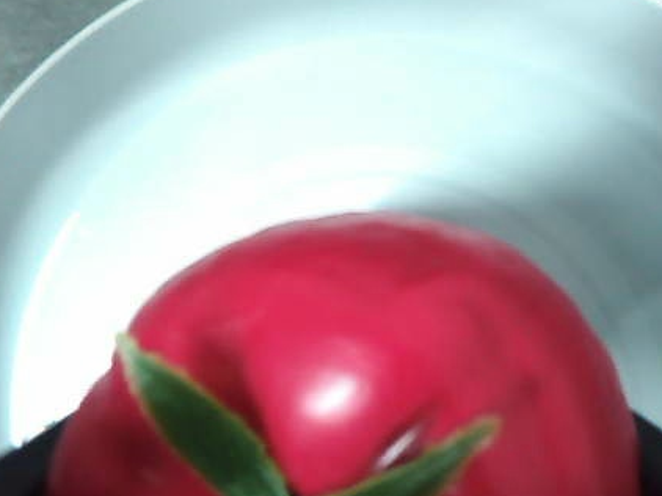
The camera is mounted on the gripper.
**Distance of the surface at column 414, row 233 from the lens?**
The surface at column 414, row 233 sits about 88 millimeters away.

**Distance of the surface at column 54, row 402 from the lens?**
The surface at column 54, row 402 sits about 150 millimeters away.

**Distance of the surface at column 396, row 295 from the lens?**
The surface at column 396, row 295 sits about 78 millimeters away.

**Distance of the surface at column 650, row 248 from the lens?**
The surface at column 650, row 248 sits about 131 millimeters away.

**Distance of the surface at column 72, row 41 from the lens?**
The surface at column 72, row 41 sits about 136 millimeters away.

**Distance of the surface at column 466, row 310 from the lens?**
The surface at column 466, row 310 sits about 79 millimeters away.

